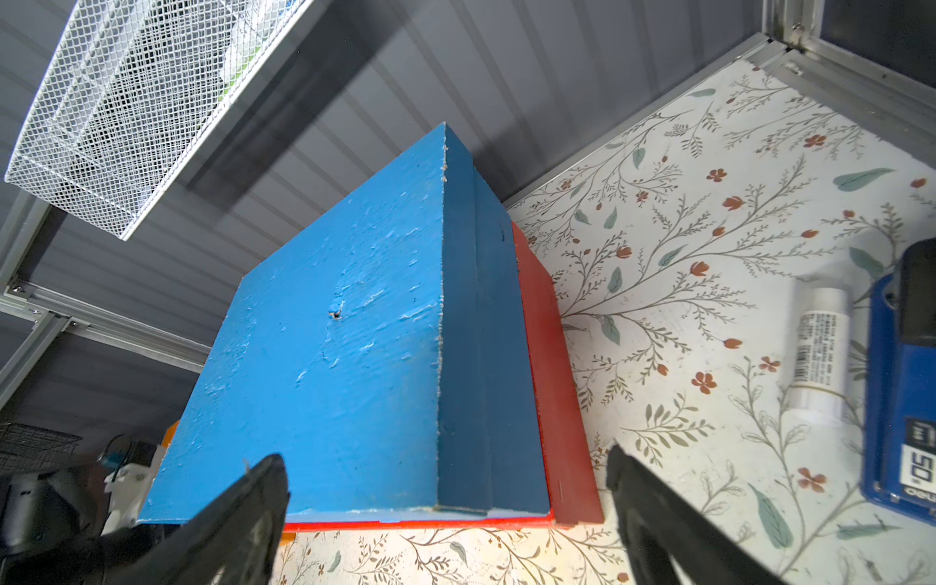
(1) What's the distance from the claw tips to the white tube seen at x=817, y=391?
A: 6.8 in
B: 11.1 in
Solution: B
